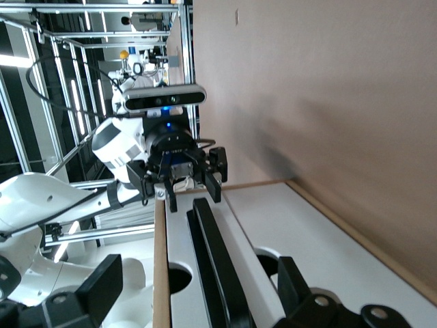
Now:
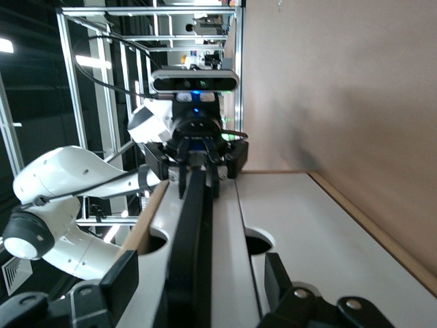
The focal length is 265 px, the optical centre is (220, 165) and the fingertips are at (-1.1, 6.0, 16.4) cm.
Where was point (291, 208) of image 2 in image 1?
[286, 221]
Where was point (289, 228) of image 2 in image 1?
[291, 242]
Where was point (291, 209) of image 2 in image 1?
[287, 222]
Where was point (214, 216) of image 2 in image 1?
[223, 239]
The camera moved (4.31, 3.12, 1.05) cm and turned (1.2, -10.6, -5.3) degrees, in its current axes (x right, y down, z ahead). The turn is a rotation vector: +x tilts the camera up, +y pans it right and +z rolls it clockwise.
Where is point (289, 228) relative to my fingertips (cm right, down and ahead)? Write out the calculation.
Same point in image 1: (291, 242)
Lens distortion: small
Corrected for the turn = (291, 242) rotated by (-1.2, 10.6, 5.3) degrees = (339, 263)
Shift in x = 339 - 289 = 50 px
Pixels from centre = 339 - 220 = 119 px
Depth = (focal length * move right - pixels from centre * move ahead) / shift = (265 * 4.31 - 119 * 1.05) / 50 = (1142.15 - 124.95) / 50 = 1017.2 / 50 = 20.3 cm
Right of the camera = (x - centre x) * depth / focal length = (289 - 220) * 20.3 / 265 = 5.3 cm
Down from the camera = (y - centre y) * depth / focal length = (228 - 165) * 20.3 / 265 = 4.8 cm
Offset = (right, down, depth) - fingertips = (5.3, 4.8, 20.3) - (-1.1, 6.0, 16.4) = (6.4, -1.2, 3.9) cm
If I closed now, would that point be between the fingertips? no
